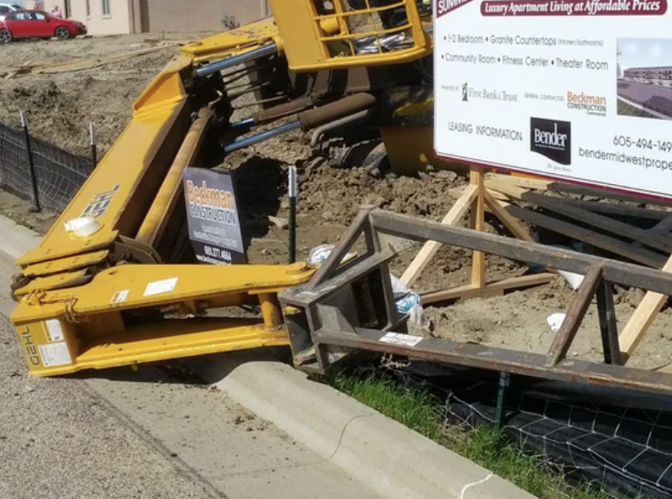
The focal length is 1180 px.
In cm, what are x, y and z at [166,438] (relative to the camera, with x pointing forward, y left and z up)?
(605, 86, -96)

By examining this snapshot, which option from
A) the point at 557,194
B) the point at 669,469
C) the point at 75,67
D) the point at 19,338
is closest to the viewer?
the point at 669,469

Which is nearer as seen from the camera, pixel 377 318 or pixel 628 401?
pixel 628 401

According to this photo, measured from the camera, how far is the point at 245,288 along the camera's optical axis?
641 cm

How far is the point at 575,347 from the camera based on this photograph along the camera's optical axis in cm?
682

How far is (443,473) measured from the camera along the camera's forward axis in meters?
4.87

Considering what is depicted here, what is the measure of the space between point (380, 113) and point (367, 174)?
60 centimetres

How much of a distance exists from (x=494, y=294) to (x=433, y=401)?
2345 millimetres

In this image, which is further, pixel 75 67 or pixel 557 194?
pixel 75 67

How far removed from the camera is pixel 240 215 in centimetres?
761

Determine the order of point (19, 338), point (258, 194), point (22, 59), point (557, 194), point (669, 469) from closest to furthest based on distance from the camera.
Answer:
point (669, 469)
point (19, 338)
point (557, 194)
point (258, 194)
point (22, 59)

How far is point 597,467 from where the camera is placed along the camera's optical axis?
4.68 metres

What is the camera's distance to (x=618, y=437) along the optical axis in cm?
470

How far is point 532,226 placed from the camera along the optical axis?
871cm

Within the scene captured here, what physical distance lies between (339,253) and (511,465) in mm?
1811

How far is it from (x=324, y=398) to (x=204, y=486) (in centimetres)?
81

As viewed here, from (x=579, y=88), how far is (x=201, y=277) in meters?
2.33

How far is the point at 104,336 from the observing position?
23.6ft

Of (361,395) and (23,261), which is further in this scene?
(23,261)

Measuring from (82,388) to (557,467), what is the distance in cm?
316

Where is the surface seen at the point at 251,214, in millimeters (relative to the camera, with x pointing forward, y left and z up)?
(11297, 809, 338)

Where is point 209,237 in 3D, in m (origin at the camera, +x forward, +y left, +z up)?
(7.86, 0.84, 0.08)

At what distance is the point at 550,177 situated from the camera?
6.66 m
